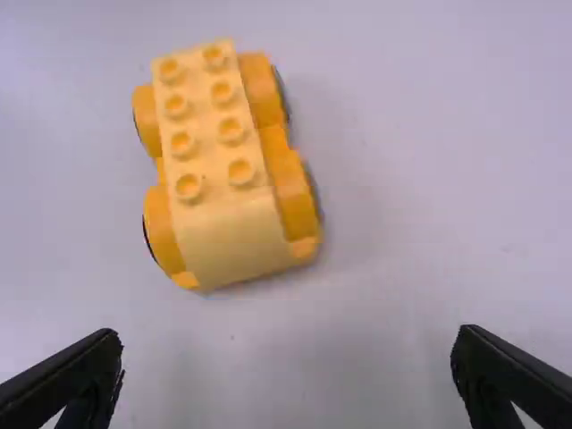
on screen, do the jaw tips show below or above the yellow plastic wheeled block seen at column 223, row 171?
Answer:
below
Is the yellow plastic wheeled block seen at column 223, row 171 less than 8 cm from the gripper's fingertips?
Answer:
yes
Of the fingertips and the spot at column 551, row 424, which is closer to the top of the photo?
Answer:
the fingertips
